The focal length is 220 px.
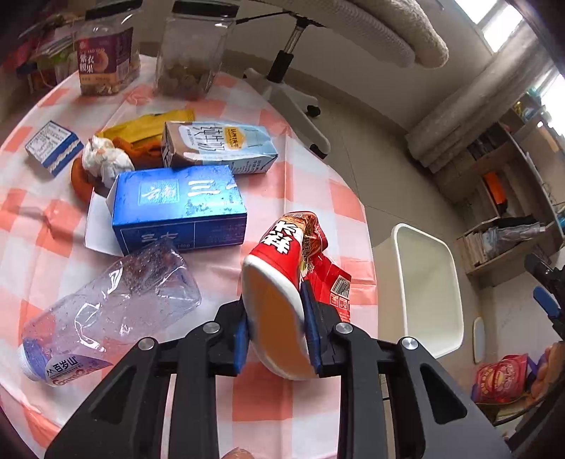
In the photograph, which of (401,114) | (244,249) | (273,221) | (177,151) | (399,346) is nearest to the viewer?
(399,346)

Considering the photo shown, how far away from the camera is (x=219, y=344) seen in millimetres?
71

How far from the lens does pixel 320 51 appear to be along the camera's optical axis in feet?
2.700

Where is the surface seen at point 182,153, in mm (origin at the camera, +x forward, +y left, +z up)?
(165, 83, 69)

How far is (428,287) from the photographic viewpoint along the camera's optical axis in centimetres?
39.7

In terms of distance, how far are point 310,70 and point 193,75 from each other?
100.4 cm

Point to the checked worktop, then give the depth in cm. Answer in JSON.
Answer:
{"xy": [311, 184], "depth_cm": 27.0}

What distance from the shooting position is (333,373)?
63 mm

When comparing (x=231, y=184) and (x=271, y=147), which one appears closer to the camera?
(x=231, y=184)

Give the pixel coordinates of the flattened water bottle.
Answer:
(105,307)

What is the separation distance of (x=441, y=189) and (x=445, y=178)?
0.279 feet

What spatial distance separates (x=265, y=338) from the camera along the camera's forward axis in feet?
0.303

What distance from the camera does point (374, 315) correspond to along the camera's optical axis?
0.732 ft

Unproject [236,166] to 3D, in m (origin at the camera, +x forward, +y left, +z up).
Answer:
(0.207, 0.042, 0.067)

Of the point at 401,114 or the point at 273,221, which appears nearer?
the point at 273,221

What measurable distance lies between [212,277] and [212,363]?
11.9cm

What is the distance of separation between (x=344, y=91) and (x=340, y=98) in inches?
2.08

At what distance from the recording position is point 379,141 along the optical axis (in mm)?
1058

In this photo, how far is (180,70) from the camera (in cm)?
22.3

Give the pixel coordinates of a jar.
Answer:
(104,53)

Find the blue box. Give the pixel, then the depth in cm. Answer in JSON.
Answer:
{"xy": [180, 208], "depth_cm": 14.8}
